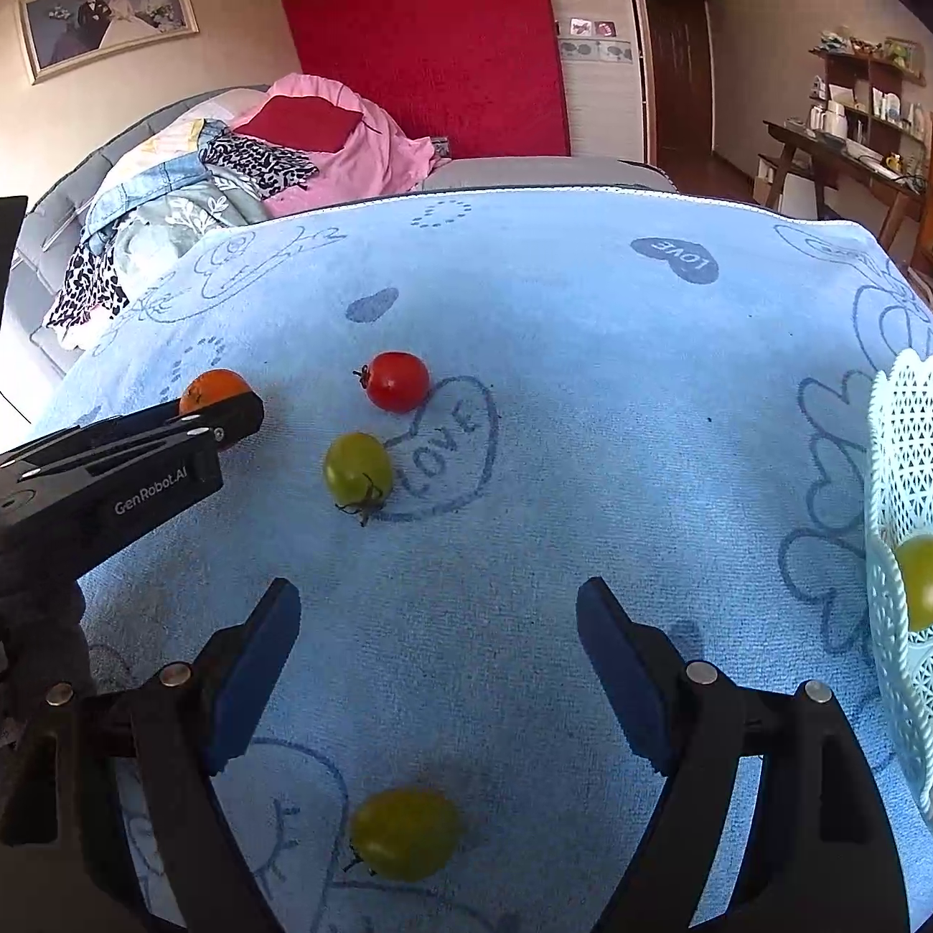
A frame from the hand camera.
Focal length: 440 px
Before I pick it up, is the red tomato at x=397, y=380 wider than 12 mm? Yes
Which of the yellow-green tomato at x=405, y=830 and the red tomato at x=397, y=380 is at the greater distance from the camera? red tomato
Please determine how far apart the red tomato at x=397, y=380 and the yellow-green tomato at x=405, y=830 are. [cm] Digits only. 17.0
